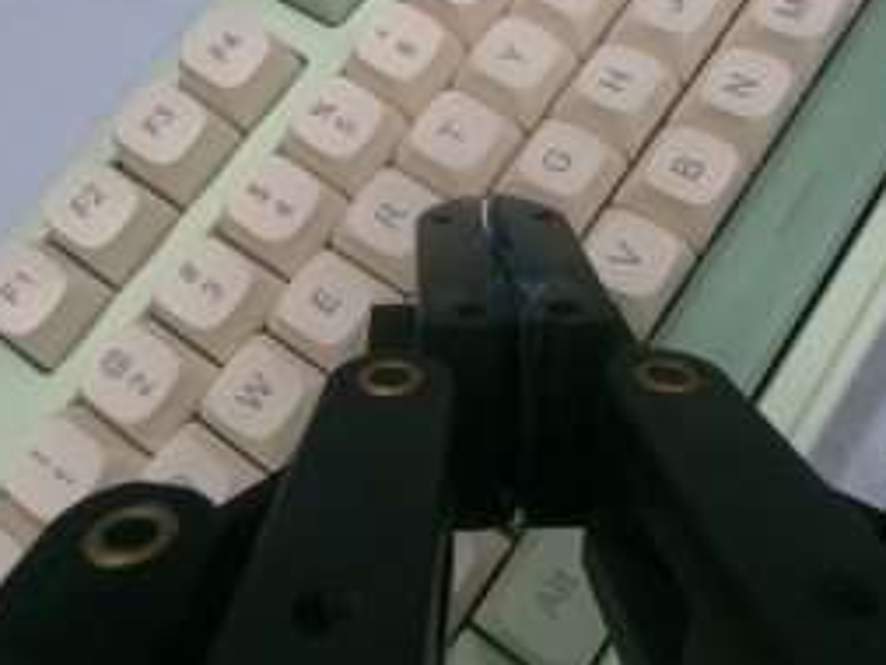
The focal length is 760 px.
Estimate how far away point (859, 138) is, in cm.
12.4
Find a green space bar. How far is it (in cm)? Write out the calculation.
Pixel: (737, 313)
Opposite edges: (785, 136), (874, 191)
Size in the image = √((874 − 785)² + (191 − 136)²) = 105 px
Real size ≈ 1.7 cm
Depth = focal length × real size / size in the image = 760 × 1.7 / 105 = 12.3 cm
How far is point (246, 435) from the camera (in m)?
0.121
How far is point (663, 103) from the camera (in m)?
0.134
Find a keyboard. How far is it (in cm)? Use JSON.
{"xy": [716, 68], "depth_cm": 13.3}
